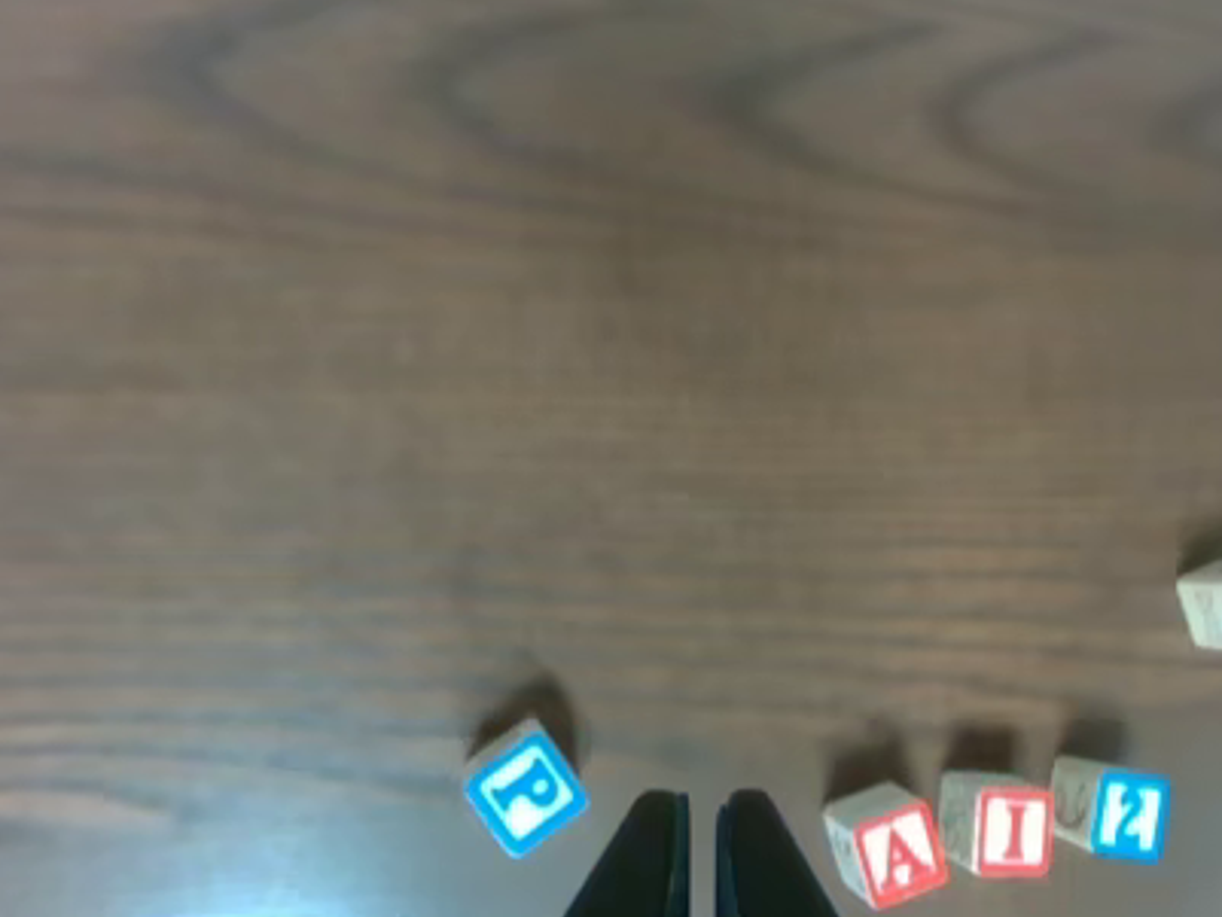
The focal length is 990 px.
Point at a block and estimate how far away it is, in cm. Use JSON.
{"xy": [882, 827], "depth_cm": 34.2}
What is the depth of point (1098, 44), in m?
0.416
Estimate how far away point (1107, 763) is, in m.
0.384
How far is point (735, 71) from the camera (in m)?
0.378
